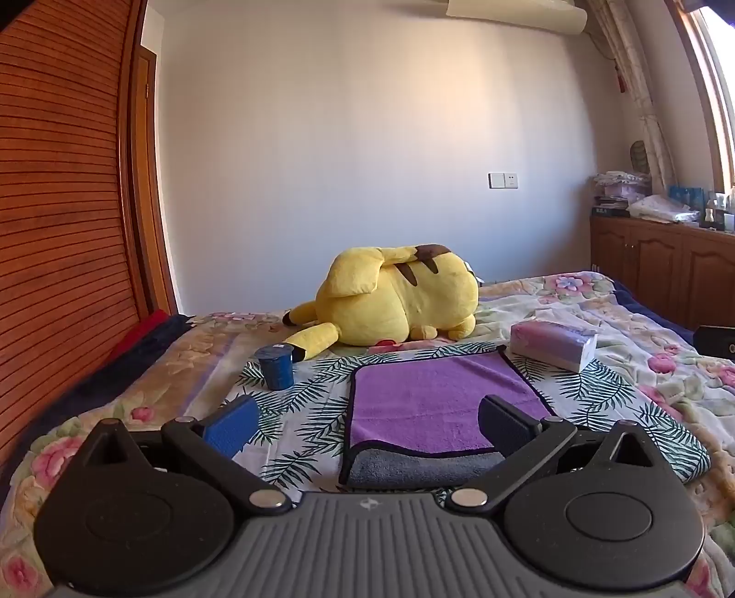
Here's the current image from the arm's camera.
The answer for where the yellow plush toy is vertically in the image relative to the purple towel at (437, 400) is up.
Pushing the yellow plush toy to the purple towel at (437, 400) moves it, in depth from the camera, closer
As the camera sees it, getting the tissue pack at (554, 343) to the blue cup at (276, 366) takes a move of 47 centimetres to the left, 4 centimetres down and 1 centimetre forward.
For the purple towel at (437, 400) to get to the leaf-print cloth at (317, 418), it must be dragged across the image to the left.
Moving the yellow plush toy over to the blue cup requires a horizontal shift in the frame to the left.
toward the leaf-print cloth at (317, 418), the camera-relative depth direction for the yellow plush toy: closer
Looking at the image, the yellow plush toy is positioned relative to the leaf-print cloth at (317, 418) in this vertical direction: up.
